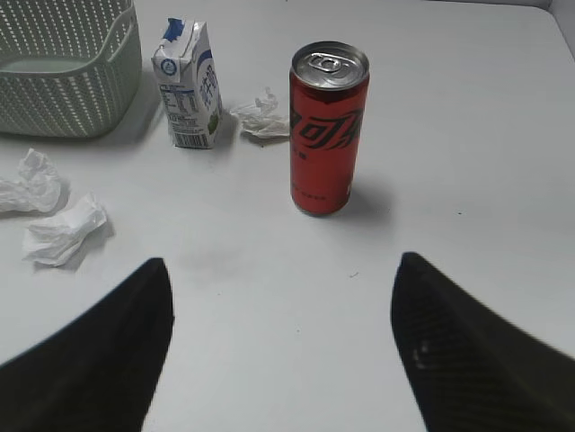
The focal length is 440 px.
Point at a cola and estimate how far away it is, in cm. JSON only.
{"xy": [325, 130], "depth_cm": 31.8}
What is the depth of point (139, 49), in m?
0.489
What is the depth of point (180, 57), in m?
0.378
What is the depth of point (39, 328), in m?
0.340
